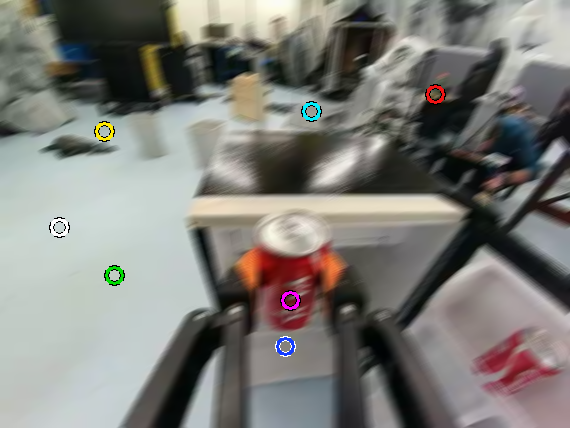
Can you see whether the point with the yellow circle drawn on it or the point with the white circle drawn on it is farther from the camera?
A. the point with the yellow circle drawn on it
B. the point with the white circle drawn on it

A. the point with the yellow circle drawn on it

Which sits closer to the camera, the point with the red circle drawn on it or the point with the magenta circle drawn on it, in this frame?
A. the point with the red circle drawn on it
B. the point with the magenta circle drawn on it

B. the point with the magenta circle drawn on it

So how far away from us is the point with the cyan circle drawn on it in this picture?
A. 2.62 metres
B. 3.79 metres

B. 3.79 metres

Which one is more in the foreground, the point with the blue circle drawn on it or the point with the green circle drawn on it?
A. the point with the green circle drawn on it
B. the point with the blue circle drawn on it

B. the point with the blue circle drawn on it

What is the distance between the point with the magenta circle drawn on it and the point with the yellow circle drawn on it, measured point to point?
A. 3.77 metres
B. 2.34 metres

A. 3.77 metres

